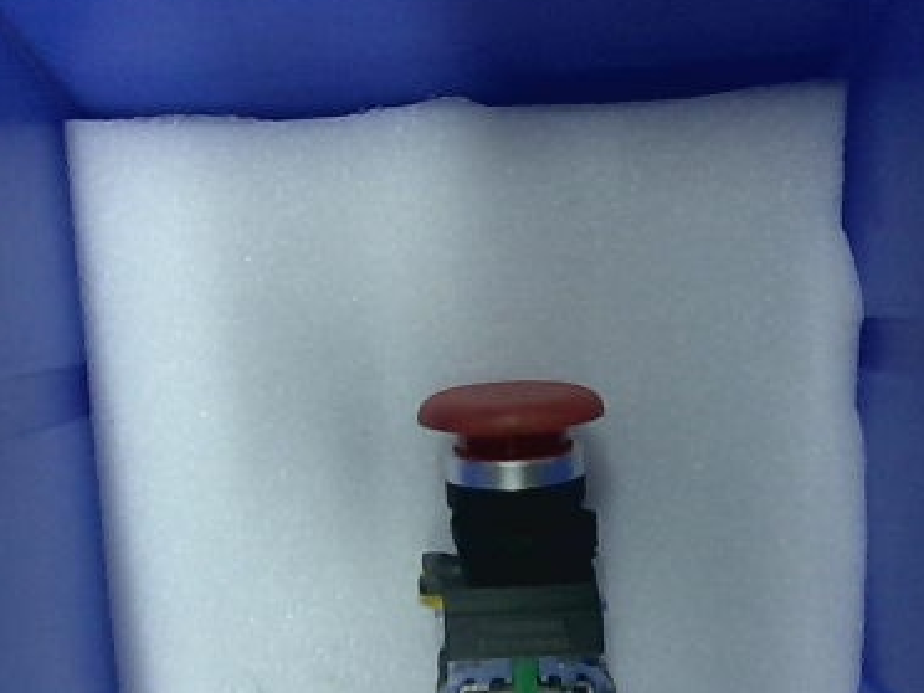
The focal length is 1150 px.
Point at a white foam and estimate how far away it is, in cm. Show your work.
Pixel: (247, 388)
Edges: (114, 596), (864, 559)
Apparent size = √((864 - 114)² + (596 - 559)²) = 751 px
Physical size ≈ 17.1 cm
Depth = focal length · physical size / apparent size = 1150 · 17.1 / 751 = 26.2 cm
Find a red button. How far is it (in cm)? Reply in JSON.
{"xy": [520, 565], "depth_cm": 23.5}
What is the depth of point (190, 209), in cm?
25.1
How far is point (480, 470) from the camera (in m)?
0.234
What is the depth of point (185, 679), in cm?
26.4
